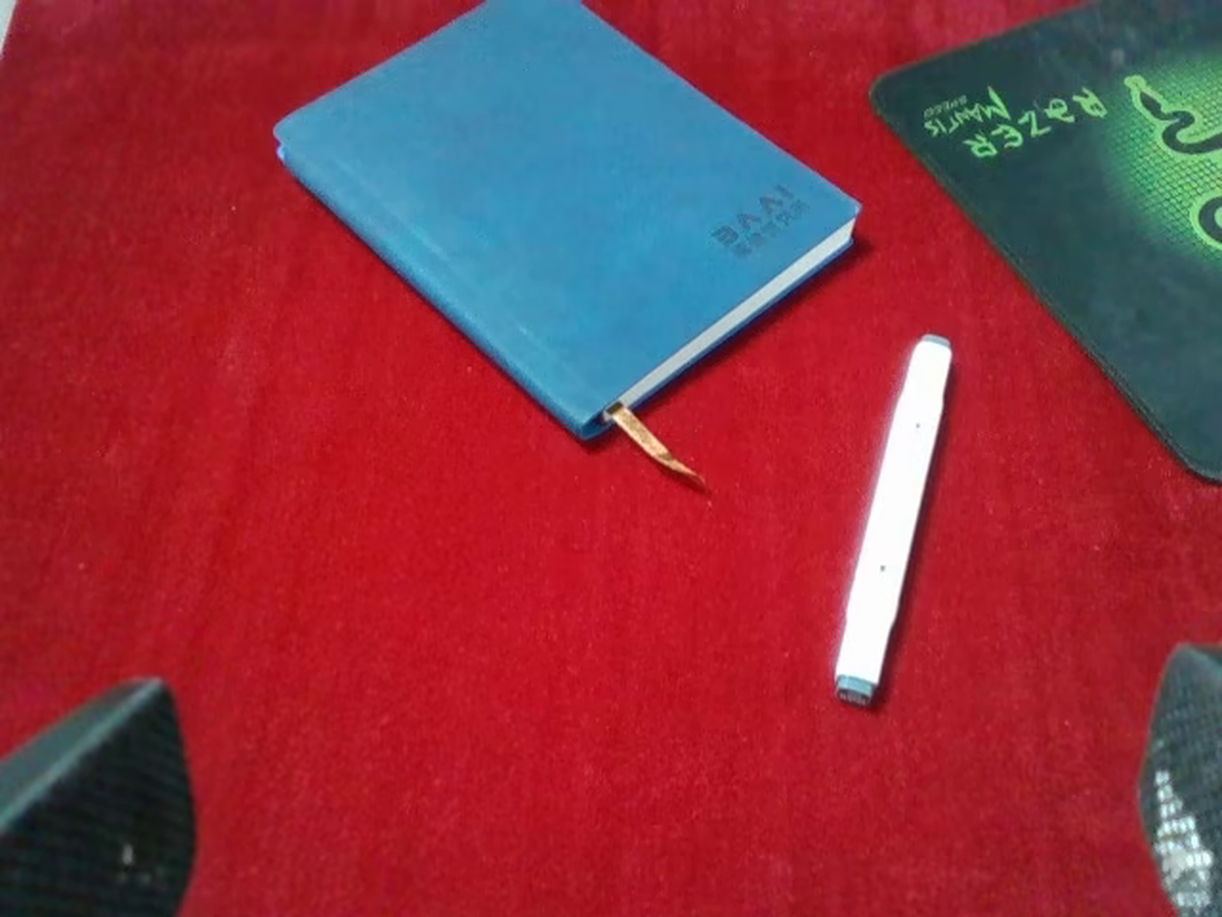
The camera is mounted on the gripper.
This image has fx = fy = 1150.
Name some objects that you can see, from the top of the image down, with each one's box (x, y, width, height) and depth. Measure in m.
black green mouse pad: [873, 0, 349, 481], 0.511 m
blue notebook: [275, 0, 584, 439], 0.472 m
white marker pen: [834, 334, 117, 373], 0.394 m

